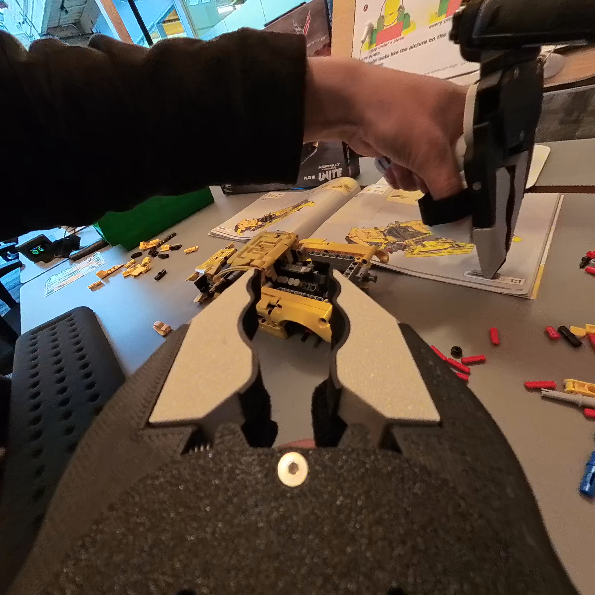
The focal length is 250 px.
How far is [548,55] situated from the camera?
22.7cm

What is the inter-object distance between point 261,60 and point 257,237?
6.22 inches

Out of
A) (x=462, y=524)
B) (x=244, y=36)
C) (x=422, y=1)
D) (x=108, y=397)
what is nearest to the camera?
(x=462, y=524)

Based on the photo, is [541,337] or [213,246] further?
[213,246]

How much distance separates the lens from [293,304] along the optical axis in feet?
0.73

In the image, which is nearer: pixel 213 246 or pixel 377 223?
pixel 377 223

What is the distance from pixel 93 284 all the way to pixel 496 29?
0.65 metres

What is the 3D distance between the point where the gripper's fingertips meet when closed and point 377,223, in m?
0.26

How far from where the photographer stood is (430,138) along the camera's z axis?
0.19 m

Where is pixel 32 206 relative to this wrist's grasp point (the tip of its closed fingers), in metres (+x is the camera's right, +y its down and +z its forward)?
(-0.207, -0.056, 0.044)

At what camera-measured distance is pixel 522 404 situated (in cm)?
16.0

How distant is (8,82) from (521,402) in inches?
15.04

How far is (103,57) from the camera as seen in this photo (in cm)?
16.8

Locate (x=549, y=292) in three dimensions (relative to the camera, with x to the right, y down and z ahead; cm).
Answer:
(21.3, -0.4, 21.1)

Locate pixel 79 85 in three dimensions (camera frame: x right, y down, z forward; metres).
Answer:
(-0.143, -0.139, 0.164)

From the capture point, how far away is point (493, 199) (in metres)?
0.18

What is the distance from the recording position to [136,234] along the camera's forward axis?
23.79 inches

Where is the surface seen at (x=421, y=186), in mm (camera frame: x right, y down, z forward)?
(112, -100, 225)

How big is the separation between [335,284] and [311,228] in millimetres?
288

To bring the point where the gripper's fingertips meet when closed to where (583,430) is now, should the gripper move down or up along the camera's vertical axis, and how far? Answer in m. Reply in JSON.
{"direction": "down", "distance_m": 0.091}

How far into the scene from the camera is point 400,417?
6.2 centimetres

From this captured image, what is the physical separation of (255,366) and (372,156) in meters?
0.24

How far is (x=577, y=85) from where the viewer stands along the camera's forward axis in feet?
7.37

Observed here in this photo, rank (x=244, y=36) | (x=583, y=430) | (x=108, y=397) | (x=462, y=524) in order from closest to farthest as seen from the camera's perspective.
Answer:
(x=462, y=524) → (x=583, y=430) → (x=244, y=36) → (x=108, y=397)

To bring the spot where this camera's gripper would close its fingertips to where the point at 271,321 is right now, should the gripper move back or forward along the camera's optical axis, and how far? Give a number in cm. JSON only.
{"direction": "forward", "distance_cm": 9.9}

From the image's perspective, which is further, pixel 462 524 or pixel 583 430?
pixel 583 430

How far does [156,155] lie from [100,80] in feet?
0.16
